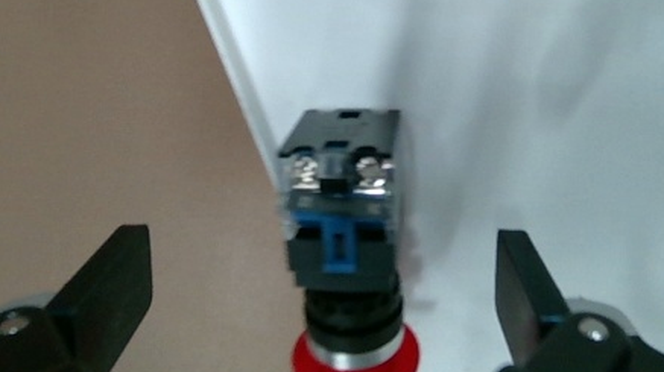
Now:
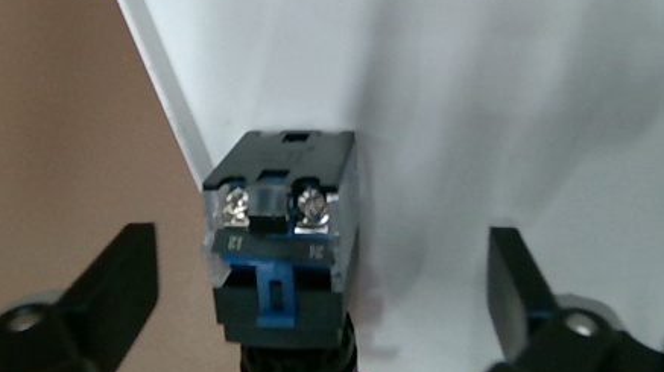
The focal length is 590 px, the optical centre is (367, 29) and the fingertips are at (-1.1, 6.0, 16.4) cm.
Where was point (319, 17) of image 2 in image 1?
[368, 10]
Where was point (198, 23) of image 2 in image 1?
[261, 16]
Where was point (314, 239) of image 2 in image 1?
[372, 198]
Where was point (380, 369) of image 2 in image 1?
[421, 318]
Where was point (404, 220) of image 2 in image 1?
[441, 189]
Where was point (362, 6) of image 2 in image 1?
[405, 0]
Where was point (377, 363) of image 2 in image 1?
[418, 313]
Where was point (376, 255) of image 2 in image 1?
[416, 219]
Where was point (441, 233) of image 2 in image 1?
[472, 200]
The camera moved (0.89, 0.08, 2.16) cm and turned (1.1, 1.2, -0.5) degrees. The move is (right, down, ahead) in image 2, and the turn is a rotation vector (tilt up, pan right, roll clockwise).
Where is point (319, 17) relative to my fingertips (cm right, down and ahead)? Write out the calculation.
In image 1: (368, 10)
Lens distortion: small
Corrected for the turn = (368, 10) rotated by (-1.1, -1.2, 0.5) degrees = (356, 21)
Shift in x = 356 - 319 = 37 px
Pixels from centre = 356 - 367 = -11 px
Depth = (focal length · move right - pixels from centre · move ahead) / shift = (590 · 0.89 - (-11) · 2.16) / 37 = (525.1 - (-23.76)) / 37 = 548.86 / 37 = 14.8 cm
Right of the camera = (x - centre x) · depth / focal length = (319 - 367) · 14.8 / 590 = -1.2 cm
Down from the camera = (y - centre y) · depth / focal length = (17 - 29) · 14.8 / 590 = -0.3 cm
From the fingertips = (right, down, depth) - fingertips = (-1.2, -0.3, 14.8) - (-1.1, 6.0, 16.4) = (-0.1, -6.3, -1.6) cm
Is that point where the fingertips would close? no
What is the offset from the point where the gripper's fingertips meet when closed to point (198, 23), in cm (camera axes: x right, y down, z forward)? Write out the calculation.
In image 1: (261, 16)
Lens distortion: small
Corrected for the turn = (261, 16) rotated by (-1.1, -1.2, 0.5) degrees = (248, 26)
Shift in x = 248 - 198 = 50 px
Pixels from centre = 248 - 367 = -119 px
Depth = (focal length · move right - pixels from centre · move ahead) / shift = (590 · 0.89 - (-119) · 2.16) / 50 = (525.1 - (-257.04)) / 50 = 782.14 / 50 = 15.6 cm
Right of the camera = (x - centre x) · depth / focal length = (198 - 367) · 15.6 / 590 = -4.5 cm
Down from the camera = (y - centre y) · depth / focal length = (23 - 29) · 15.6 / 590 = -0.2 cm
From the fingertips = (right, down, depth) - fingertips = (-4.5, -0.2, 15.6) - (-1.1, 6.0, 16.4) = (-3.4, -6.2, -0.8) cm
Is that point where the fingertips would close? no
